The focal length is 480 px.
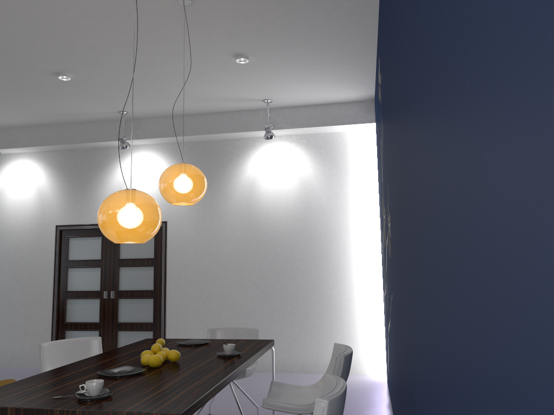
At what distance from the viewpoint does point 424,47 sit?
53.7 inches

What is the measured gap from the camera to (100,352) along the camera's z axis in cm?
414

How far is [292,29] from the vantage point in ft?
14.2

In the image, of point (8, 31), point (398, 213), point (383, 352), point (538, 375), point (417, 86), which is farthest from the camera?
point (383, 352)

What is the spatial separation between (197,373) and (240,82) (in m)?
3.68

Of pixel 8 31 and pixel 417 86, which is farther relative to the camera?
pixel 8 31

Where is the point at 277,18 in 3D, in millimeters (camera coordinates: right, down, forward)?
(2, -1627, 4129)

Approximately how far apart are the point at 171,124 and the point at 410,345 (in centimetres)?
523

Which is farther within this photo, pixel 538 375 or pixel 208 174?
pixel 208 174

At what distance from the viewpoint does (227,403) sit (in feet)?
16.1

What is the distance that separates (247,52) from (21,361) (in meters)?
5.57

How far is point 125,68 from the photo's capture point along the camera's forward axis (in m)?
5.09

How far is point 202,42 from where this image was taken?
454 cm

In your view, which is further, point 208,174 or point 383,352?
point 208,174

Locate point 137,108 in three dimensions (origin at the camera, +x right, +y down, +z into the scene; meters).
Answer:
(-1.84, -1.31, 6.35)

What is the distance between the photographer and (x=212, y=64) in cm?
503

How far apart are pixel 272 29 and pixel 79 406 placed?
11.2ft

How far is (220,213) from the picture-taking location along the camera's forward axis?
671 centimetres

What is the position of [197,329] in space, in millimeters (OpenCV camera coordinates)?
(-1094, 1680, 6576)

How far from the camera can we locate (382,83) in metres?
3.88

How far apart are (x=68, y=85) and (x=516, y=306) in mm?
5816

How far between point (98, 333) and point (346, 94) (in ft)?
15.7

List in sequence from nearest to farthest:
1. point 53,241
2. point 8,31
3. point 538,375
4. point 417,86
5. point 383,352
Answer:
point 538,375 → point 417,86 → point 8,31 → point 383,352 → point 53,241
